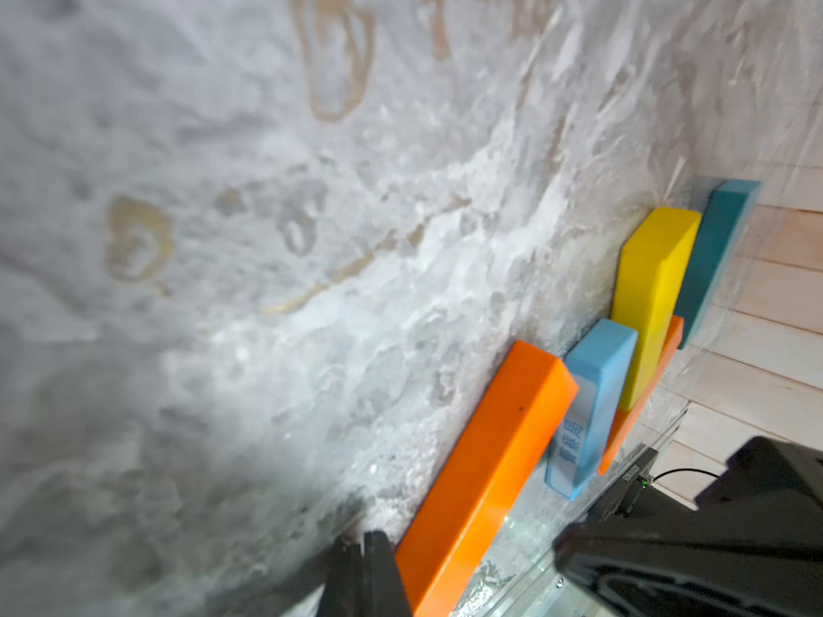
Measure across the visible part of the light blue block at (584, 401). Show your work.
Real size ≈ 8.5 cm
Endpoints: (558, 493), (609, 319)
Size in the image = √((609 − 558)² + (493 − 319)²) = 181 px
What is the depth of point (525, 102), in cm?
7.6
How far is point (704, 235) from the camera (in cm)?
20.5
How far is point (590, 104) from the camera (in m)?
0.092
